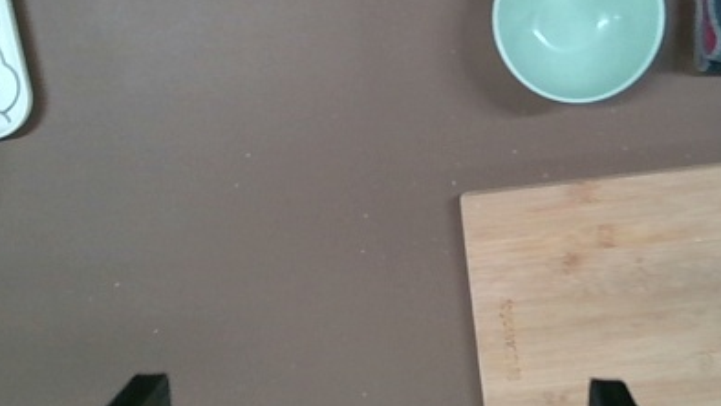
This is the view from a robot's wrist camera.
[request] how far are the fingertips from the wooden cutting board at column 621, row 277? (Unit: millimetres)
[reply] 428 millimetres.
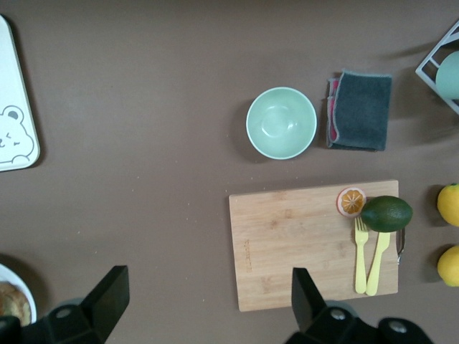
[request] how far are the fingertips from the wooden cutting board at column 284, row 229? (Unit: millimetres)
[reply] 389 millimetres.
